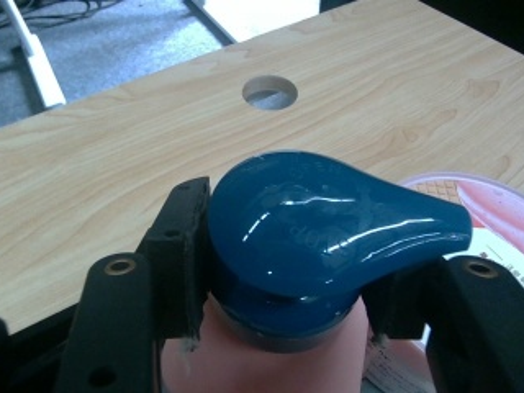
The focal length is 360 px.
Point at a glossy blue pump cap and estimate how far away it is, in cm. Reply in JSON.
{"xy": [318, 226], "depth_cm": 7.2}
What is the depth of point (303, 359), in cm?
8.3
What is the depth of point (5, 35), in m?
1.503
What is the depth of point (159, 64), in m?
1.388
